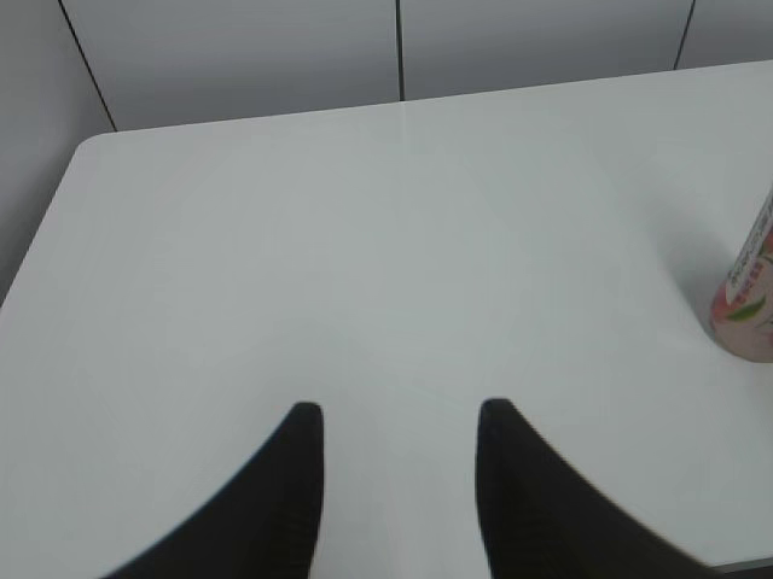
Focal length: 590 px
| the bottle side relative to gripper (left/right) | Right |
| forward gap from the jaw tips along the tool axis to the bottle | 28.4 centimeters |
